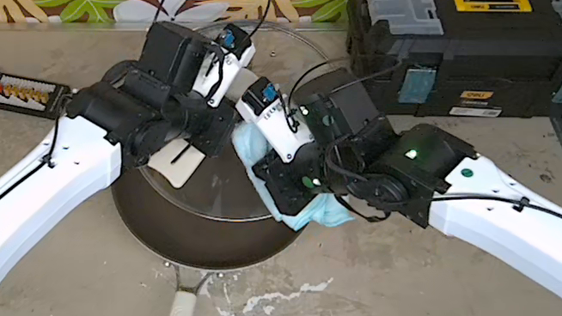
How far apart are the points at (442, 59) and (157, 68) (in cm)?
53.9
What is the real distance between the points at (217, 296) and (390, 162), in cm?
43.4
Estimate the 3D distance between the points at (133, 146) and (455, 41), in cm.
60.1
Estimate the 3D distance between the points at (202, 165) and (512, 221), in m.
0.372
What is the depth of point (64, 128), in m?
0.559
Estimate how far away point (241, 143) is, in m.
0.790
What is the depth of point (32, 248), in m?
0.521
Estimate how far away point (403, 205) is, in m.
0.557
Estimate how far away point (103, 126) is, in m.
0.565
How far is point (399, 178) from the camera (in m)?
0.549
